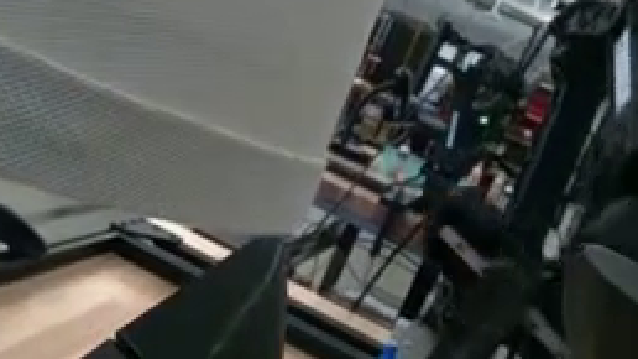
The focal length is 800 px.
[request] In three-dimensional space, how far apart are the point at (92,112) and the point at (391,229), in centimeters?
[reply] 186 cm
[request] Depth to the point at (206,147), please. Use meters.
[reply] 0.12 m
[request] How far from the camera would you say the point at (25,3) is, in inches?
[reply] 4 in
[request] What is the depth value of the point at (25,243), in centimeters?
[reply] 71 cm
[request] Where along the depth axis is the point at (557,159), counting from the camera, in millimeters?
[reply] 718 mm
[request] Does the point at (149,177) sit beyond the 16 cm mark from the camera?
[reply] no
